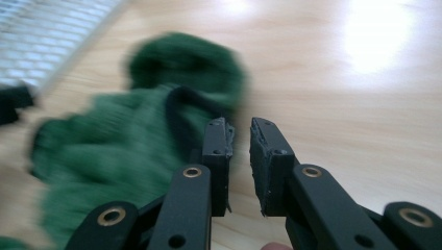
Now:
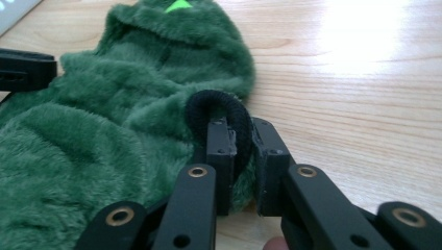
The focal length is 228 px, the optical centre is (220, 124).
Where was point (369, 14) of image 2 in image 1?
[363, 34]
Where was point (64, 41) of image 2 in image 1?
[111, 74]
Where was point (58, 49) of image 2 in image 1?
[108, 81]
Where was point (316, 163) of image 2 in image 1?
[321, 158]
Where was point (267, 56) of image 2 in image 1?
[276, 76]
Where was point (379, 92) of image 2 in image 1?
[372, 99]
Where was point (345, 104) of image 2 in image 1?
[344, 111]
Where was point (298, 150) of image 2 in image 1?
[306, 150]
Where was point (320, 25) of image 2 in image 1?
[322, 47]
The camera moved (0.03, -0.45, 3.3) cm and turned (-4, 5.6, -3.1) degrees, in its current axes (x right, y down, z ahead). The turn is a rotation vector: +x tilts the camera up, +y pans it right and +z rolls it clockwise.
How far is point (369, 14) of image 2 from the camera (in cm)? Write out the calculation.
Match in image 1: (363, 34)
Lens distortion: small
With the camera's turn undone = (363, 34) rotated by (4, -5.6, 3.1) degrees = (342, 28)
Parallax in x = 342 - 369 = -27 px
Pixels from centre = 342 - 220 = 122 px
Depth = (focal length * move right - pixels from centre * move ahead) / parallax = (228 * 0.03 - 122 * 3.3) / (-27) = (6.84 - 402.6) / (-27) = -395.76 / (-27) = 14.7 cm
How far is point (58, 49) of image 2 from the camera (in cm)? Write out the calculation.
Match in image 1: (108, 81)
Lens distortion: small
With the camera's turn undone = (108, 81) rotated by (4, -5.6, 3.1) degrees = (80, 54)
Parallax in x = 80 - 58 = 22 px
Pixels from centre = 80 - 220 = -140 px
Depth = (focal length * move right - pixels from centre * move ahead) / parallax = (228 * 0.03 - (-140) * 3.3) / 22 = (6.84 - (-462)) / 22 = 468.84 / 22 = 21.3 cm
